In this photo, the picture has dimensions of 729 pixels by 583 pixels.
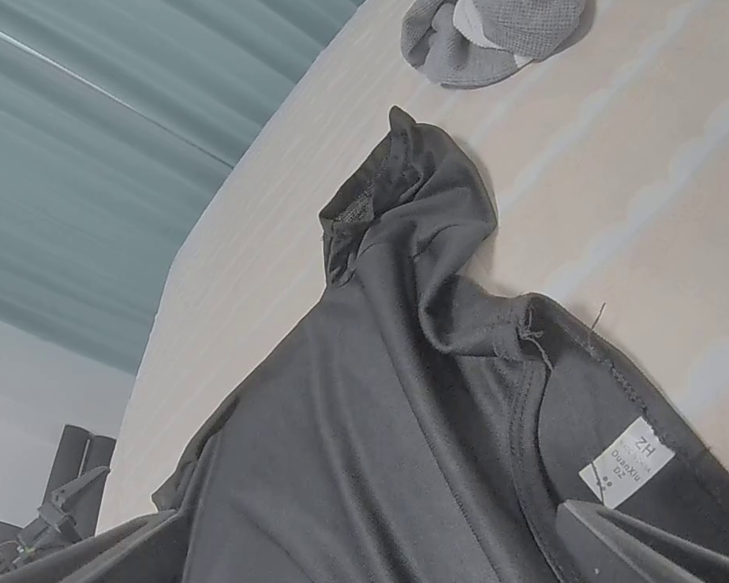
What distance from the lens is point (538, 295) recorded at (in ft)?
0.521

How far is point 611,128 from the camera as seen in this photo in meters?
0.198

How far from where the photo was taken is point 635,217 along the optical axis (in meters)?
0.168

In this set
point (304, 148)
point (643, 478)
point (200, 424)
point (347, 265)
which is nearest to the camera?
point (643, 478)

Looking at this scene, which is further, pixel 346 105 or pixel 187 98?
pixel 187 98

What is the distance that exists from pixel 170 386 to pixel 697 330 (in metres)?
0.750

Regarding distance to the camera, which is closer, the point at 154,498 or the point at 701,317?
the point at 701,317

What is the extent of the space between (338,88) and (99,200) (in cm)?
145.9

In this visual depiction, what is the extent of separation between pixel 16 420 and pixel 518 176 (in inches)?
110.05

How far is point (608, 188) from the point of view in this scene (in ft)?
0.609

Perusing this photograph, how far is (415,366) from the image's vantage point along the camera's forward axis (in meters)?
0.206

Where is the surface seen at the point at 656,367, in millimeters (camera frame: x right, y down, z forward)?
(112, 28, 135)

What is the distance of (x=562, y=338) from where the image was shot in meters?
0.169

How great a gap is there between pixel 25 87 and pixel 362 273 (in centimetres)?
180.0

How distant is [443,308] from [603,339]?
8.2cm

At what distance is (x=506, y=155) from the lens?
0.843 feet

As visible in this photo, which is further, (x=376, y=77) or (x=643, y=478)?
(x=376, y=77)

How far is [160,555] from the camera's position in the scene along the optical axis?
0.240ft

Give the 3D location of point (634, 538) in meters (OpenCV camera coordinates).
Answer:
(0.054, 0.048, 0.063)

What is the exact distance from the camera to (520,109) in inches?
10.47

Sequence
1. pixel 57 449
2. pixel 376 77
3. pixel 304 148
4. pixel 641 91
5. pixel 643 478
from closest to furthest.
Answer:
pixel 643 478 < pixel 641 91 < pixel 376 77 < pixel 304 148 < pixel 57 449

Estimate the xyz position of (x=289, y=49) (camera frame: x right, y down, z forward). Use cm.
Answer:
(-26.5, -87.0, 133.6)

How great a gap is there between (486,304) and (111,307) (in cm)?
235.3
